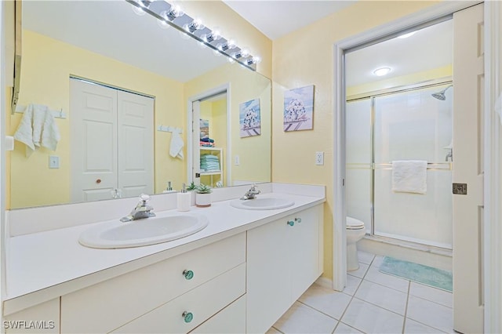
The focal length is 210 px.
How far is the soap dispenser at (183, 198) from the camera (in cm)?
125.8
